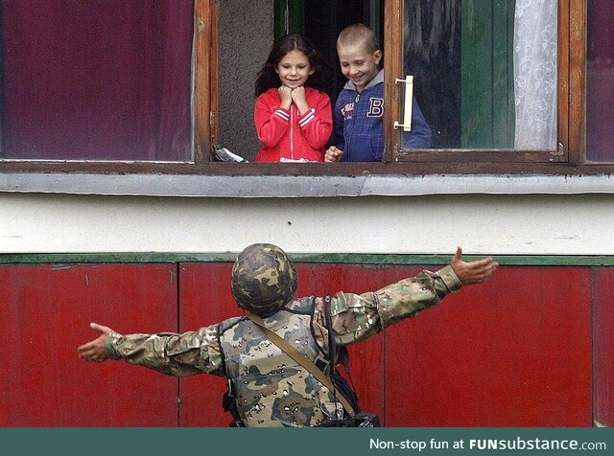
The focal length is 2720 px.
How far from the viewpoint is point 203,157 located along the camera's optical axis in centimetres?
1137

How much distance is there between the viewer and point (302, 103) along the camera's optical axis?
11.9 m

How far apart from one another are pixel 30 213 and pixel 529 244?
208cm

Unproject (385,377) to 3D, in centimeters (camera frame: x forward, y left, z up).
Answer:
(1137, -33, -63)

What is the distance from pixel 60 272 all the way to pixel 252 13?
3.35 m

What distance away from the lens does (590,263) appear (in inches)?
440

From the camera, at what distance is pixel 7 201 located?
11336 millimetres

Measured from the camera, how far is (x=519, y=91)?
11289 millimetres

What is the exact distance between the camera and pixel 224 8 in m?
14.3

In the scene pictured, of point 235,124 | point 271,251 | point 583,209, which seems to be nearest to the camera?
point 271,251

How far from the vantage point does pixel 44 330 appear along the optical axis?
11383 millimetres

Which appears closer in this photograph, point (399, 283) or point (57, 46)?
point (399, 283)

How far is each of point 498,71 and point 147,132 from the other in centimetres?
150

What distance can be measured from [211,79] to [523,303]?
1613 mm

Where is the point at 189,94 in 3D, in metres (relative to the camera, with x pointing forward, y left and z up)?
(11.48, 0.50, 0.56)

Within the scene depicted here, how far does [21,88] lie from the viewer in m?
11.5

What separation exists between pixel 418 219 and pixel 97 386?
60.2 inches

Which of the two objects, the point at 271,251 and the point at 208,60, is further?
the point at 208,60

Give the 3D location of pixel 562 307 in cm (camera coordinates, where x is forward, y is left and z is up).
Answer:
(1122, -105, -33)

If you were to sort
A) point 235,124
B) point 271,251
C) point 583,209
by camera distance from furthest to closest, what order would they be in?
point 235,124
point 583,209
point 271,251

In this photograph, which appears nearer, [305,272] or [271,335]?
[271,335]

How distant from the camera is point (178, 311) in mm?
11375

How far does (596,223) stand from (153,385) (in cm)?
198
